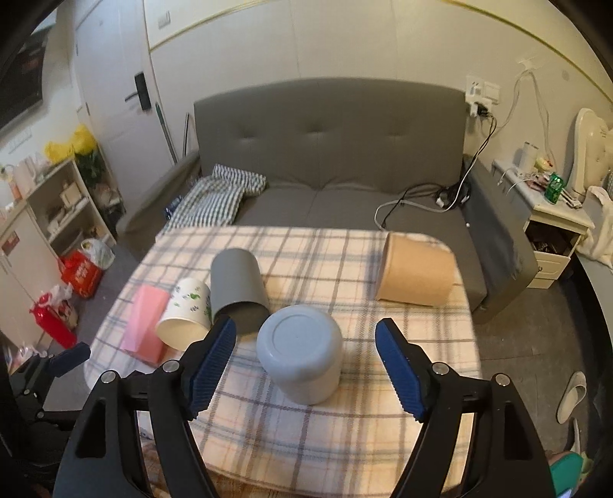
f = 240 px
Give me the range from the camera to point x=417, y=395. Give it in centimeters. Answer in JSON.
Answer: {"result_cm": 6.1}
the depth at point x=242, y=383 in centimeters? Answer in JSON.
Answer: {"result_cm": 23.7}
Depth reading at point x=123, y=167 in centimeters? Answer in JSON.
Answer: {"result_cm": 129.4}
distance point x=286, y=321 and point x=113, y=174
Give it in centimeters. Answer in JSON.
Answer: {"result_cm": 209.8}
